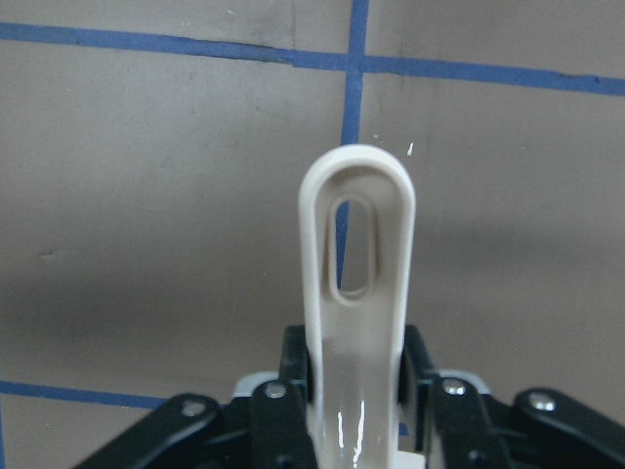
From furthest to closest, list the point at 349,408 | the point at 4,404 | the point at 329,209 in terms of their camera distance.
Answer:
the point at 4,404
the point at 349,408
the point at 329,209

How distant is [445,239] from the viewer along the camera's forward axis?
29.5cm

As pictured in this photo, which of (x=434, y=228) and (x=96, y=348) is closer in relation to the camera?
(x=434, y=228)

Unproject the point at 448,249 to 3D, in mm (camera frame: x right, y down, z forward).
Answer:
(83, 10, 296)

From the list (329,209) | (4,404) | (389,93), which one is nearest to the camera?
(329,209)

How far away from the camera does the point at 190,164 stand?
0.290 metres

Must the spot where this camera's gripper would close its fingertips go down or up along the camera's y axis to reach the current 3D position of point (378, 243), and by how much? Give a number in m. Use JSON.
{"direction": "up", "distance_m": 0.035}

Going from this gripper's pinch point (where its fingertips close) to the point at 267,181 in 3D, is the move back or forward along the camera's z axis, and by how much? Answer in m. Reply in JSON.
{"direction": "forward", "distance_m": 0.132}

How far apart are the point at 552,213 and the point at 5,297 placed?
0.370m

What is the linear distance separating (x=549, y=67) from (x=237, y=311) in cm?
24.8

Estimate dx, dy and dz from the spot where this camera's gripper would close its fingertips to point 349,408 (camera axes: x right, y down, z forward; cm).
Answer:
(-0.1, 2.4, 0.5)

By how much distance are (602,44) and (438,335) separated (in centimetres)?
20.4

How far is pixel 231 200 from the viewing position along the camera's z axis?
294 mm

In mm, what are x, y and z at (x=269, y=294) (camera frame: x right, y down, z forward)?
(-34, 41, 306)

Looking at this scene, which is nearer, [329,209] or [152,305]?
[329,209]

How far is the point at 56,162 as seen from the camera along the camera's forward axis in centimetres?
29.3

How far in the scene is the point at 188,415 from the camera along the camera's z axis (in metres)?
0.099

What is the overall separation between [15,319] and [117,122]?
0.158 metres

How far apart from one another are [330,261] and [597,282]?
232mm

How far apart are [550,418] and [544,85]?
23.5cm

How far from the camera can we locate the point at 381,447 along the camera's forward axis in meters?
0.162

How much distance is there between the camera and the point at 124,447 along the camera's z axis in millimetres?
88

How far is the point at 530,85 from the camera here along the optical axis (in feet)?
0.898

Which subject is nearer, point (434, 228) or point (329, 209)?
point (329, 209)

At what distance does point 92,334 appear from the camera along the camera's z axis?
0.317m

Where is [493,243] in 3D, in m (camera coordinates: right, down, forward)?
(0.112, 0.007, 0.294)

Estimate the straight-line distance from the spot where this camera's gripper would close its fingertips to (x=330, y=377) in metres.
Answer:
0.014
